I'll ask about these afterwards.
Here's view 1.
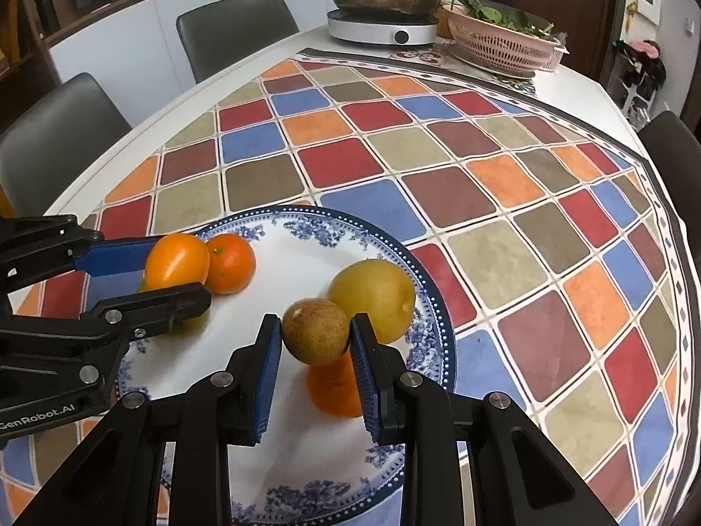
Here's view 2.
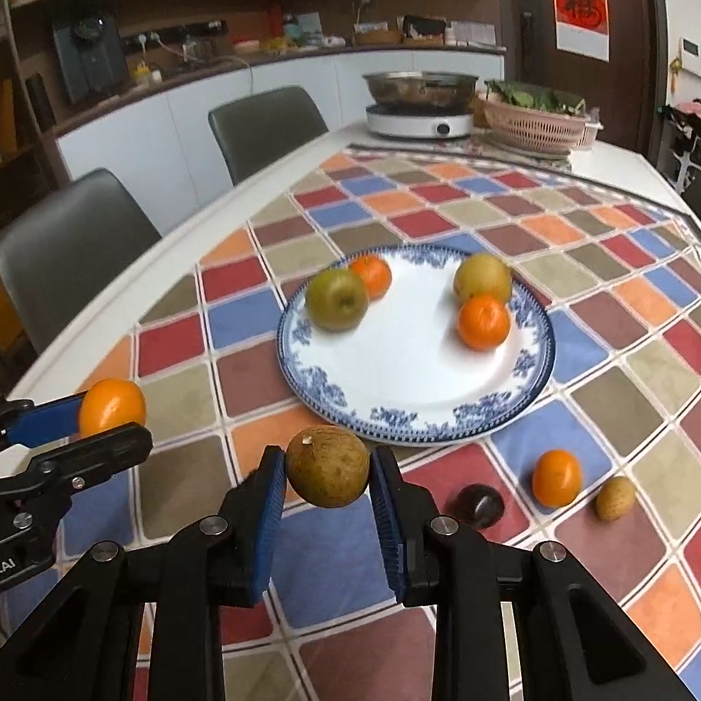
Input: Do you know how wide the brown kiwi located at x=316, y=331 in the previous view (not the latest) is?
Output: About 25mm.
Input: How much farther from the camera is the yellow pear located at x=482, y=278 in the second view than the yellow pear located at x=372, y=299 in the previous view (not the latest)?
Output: 117mm.
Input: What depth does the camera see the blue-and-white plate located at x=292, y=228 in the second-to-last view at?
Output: About 220mm.
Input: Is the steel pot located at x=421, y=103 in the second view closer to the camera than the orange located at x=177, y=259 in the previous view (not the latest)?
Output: No.
